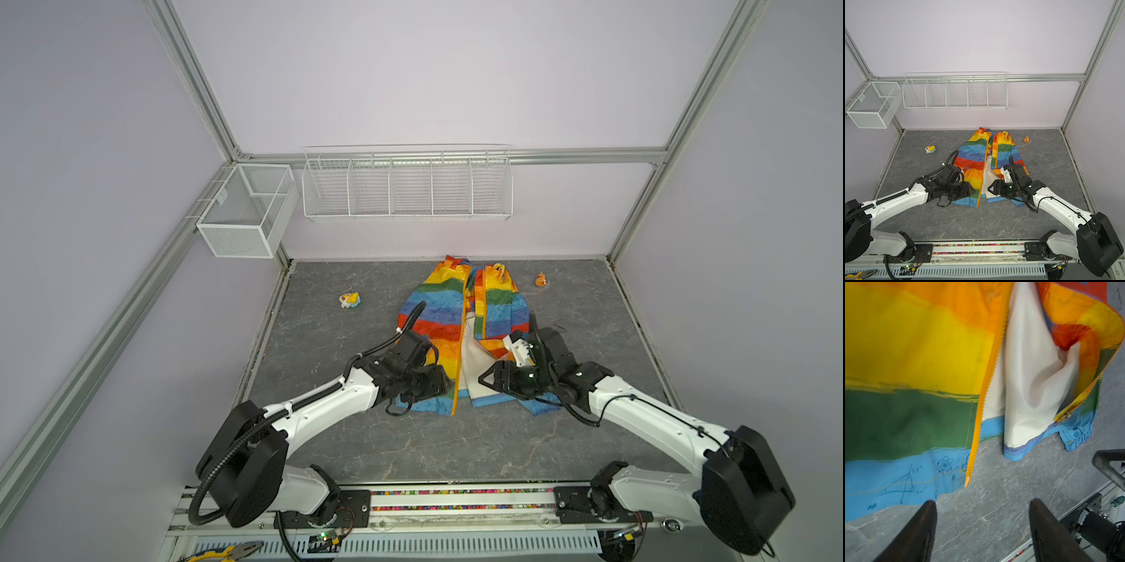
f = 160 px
how far till the fingertips are even with the jacket at 862,403
Use a full sentence.

Along where the gripper points, the separation between its tips and the jacket at 862,403 is 45mm.

alignment move for the jacket at 862,403? Use a full sentence.

Lining the jaws up with the jacket at 862,403 requires a translation of 82mm left and 47mm up.

